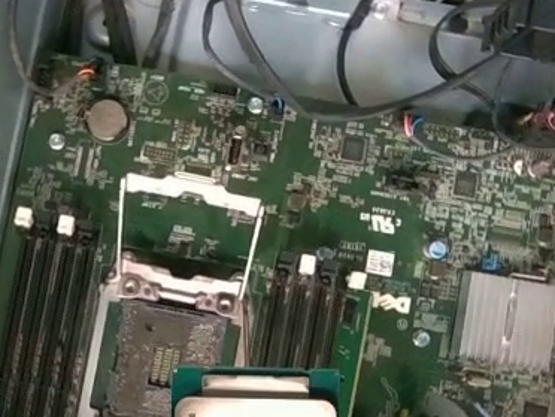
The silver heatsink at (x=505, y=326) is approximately 1.8 inches in width.
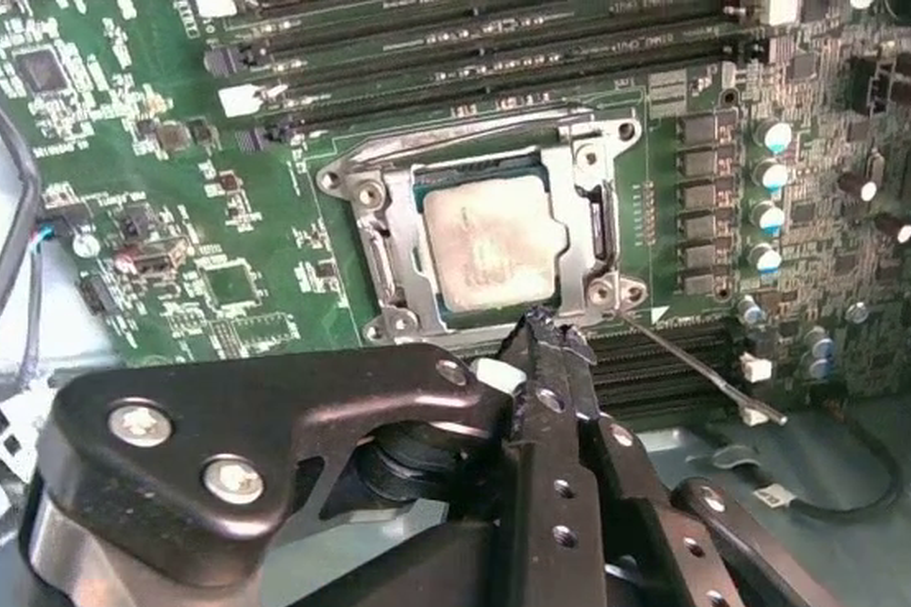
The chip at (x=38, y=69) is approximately 0.5 inches in width.
